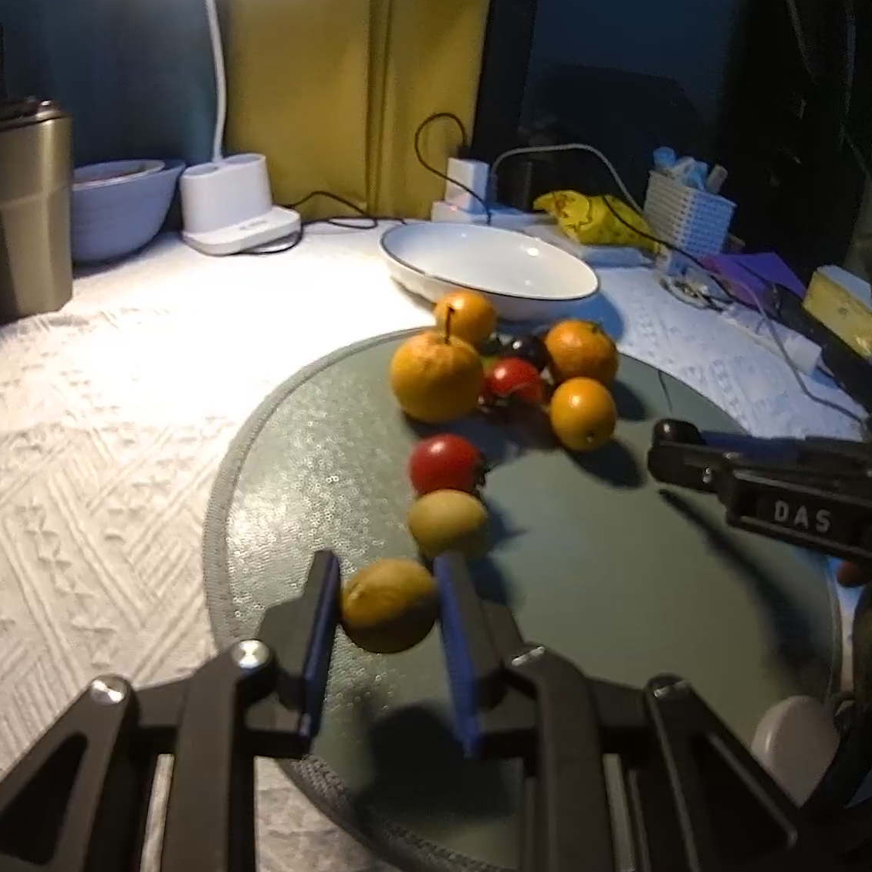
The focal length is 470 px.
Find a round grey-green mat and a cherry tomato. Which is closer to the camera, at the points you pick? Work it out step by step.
Round grey-green mat: pixel (312, 446), depth ≈ 20.3 cm
Cherry tomato: pixel (444, 463), depth ≈ 16.9 cm
Comparison: 16.9 < 20.3
Closer: cherry tomato
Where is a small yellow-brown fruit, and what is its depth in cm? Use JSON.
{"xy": [389, 604], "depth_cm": 10.1}
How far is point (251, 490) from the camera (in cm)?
18.0
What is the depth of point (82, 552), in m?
0.149
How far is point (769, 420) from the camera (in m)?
0.264
